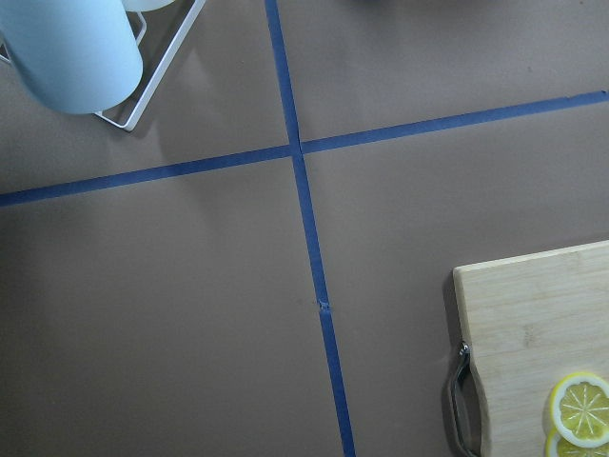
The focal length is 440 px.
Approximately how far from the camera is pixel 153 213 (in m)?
0.370

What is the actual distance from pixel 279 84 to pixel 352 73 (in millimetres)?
62

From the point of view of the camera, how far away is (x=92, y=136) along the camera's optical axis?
0.367 meters

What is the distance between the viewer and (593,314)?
1.182 ft

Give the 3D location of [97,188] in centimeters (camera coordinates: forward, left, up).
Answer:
(36.9, 17.3, 3.5)

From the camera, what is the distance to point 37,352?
1.214 ft

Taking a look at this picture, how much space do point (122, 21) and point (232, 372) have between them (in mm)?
272

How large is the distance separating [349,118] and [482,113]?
0.112 metres

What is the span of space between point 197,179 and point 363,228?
144mm

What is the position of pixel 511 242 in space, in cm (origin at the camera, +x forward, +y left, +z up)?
(37.4, -17.5, -0.9)

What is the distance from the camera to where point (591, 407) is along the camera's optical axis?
35.6 centimetres

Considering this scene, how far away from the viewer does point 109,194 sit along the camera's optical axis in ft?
1.209

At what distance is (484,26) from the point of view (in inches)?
14.61

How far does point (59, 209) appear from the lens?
368mm

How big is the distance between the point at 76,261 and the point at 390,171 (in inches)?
10.75

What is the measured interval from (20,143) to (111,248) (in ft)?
0.377

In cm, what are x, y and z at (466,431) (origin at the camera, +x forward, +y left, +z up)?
(37.5, -13.7, -17.0)

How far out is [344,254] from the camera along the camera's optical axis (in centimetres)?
37.3
